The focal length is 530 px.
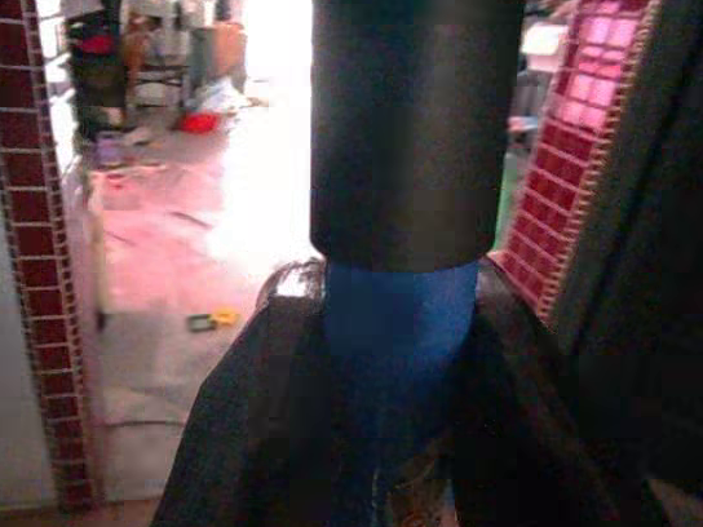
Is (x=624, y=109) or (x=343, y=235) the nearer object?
(x=343, y=235)

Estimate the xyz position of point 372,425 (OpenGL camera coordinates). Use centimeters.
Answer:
(0.3, -2.2, -7.3)

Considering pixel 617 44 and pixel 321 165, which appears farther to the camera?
pixel 617 44

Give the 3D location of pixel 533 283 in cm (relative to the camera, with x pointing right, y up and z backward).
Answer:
(39.7, -4.3, -116.3)

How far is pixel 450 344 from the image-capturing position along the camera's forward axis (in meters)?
0.070

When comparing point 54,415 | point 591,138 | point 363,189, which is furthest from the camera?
point 591,138

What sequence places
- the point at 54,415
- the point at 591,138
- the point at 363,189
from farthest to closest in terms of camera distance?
the point at 591,138
the point at 54,415
the point at 363,189

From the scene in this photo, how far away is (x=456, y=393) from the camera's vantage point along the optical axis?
7.4 cm

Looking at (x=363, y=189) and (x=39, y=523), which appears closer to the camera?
(x=363, y=189)

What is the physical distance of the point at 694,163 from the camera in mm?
958

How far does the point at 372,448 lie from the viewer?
2.94 inches

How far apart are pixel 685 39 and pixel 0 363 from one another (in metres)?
1.217

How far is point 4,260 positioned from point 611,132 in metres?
1.017

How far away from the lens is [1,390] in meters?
0.805

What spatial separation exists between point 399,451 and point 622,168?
1.070m

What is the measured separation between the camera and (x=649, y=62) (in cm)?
89.2

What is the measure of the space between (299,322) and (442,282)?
0.071 ft

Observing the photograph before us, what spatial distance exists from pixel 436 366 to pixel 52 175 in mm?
727

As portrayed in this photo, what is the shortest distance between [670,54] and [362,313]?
3.430ft

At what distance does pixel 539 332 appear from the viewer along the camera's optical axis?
0.073 meters

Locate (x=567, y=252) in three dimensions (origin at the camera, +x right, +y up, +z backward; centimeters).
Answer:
(43.8, 2.3, -107.6)

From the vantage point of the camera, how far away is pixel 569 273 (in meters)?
1.100

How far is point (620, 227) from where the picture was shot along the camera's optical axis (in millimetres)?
1057
